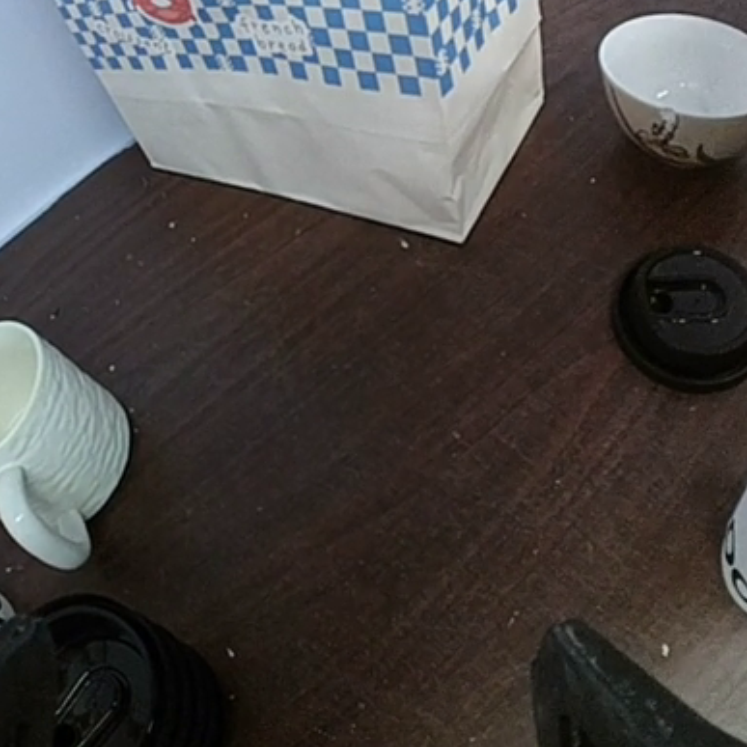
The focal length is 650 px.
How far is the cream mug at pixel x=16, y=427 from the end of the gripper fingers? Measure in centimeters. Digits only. 23.6
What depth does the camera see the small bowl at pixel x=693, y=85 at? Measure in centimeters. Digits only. 35.8
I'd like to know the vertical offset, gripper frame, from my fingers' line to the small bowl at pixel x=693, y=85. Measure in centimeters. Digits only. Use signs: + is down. -8.6
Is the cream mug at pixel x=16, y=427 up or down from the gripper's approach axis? down
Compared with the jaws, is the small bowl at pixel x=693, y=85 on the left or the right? right
